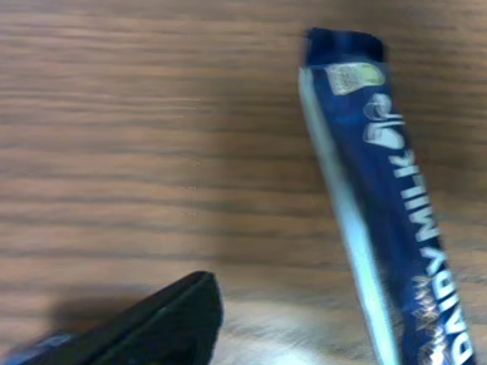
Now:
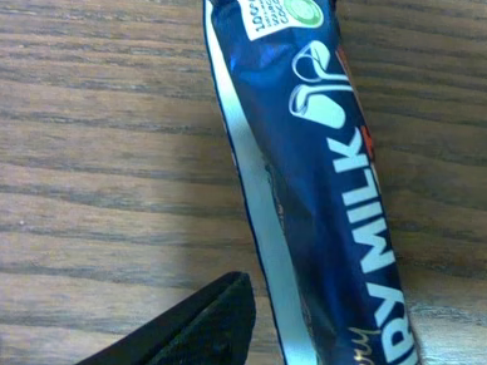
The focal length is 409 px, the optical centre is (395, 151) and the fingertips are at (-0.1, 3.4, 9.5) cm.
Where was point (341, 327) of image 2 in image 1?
[405, 278]
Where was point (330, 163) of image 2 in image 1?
[392, 172]
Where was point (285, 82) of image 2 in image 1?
[360, 121]
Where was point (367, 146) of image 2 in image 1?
[417, 160]
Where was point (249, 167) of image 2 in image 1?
[336, 176]
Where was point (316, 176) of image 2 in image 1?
[383, 180]
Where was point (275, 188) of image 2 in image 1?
[354, 190]
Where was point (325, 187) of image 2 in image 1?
[389, 187]
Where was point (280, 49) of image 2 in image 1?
[356, 100]
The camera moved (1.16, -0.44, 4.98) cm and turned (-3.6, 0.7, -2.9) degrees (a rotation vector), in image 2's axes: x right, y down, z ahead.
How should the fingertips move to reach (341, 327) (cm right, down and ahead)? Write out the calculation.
Match in image 1: (405, 278)
Lens distortion: small
Without the rotation = (405, 278) rotated by (3.6, -0.7, 2.9) degrees = (394, 251)
Shift in y = 251 - 327 = -76 px
Pixels from centre = 251 - 151 = 100 px
Depth = (focal length * move down - pixels from centre * move ahead) / shift = (409 * (-0.44) - 100 * 4.98) / (-76) = (-179.96 - 498) / (-76) = -677.96 / (-76) = 8.9 cm
Right of the camera = (x - centre x) * depth / focal length = (341 - 395) * 8.9 / 409 = -1.2 cm
Down from the camera = (y - centre y) * depth / focal length = (327 - 151) * 8.9 / 409 = 3.8 cm
Offset = (right, down, depth) - fingertips = (-1.2, 3.8, 8.9) - (-0.1, 3.4, 9.5) = (-1.1, 0.4, -0.6) cm
Between the fingers? yes
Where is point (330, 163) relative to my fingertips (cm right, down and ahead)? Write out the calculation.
Match in image 1: (392, 172)
Lens distortion: small
Without the rotation = (392, 172) rotated by (3.6, -0.7, 2.9) degrees = (387, 146)
Shift in x = 387 - 330 = 57 px
Pixels from centre = 387 - 395 = -8 px
Depth = (focal length * move right - pixels from centre * move ahead) / shift = (409 * 1.16 - (-8) * 4.98) / 57 = (474.44 - (-39.84)) / 57 = 514.28 / 57 = 9.0 cm
Right of the camera = (x - centre x) * depth / focal length = (330 - 395) * 9.0 / 409 = -1.4 cm
Down from the camera = (y - centre y) * depth / focal length = (163 - 151) * 9.0 / 409 = 0.3 cm
Offset = (right, down, depth) - fingertips = (-1.4, 0.3, 9.0) - (-0.1, 3.4, 9.5) = (-1.3, -3.1, -0.5) cm
Between the fingers? no
